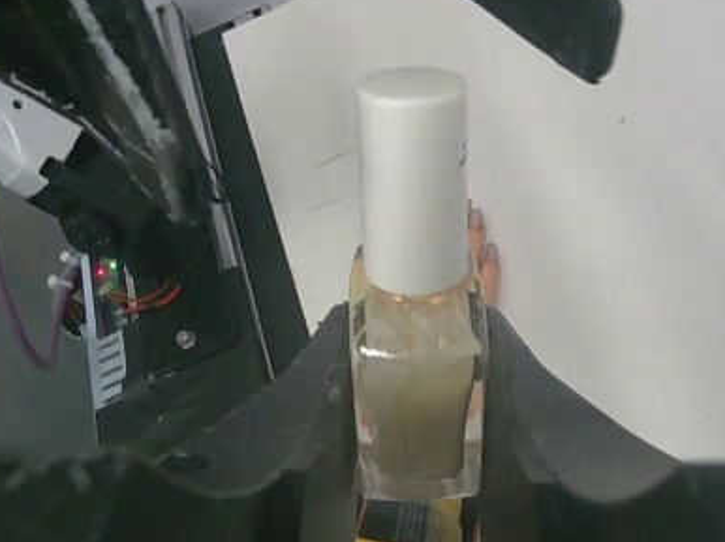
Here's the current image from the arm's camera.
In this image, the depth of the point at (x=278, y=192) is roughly 23.4 in.
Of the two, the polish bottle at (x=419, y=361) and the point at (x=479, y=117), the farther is the point at (x=479, y=117).
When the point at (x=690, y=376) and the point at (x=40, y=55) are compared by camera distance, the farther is the point at (x=690, y=376).
